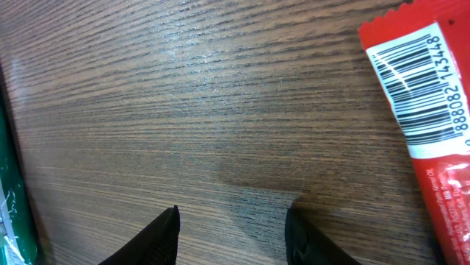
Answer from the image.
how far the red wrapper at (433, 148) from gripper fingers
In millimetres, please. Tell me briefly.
Around 69 mm to the red wrapper at (433, 148).
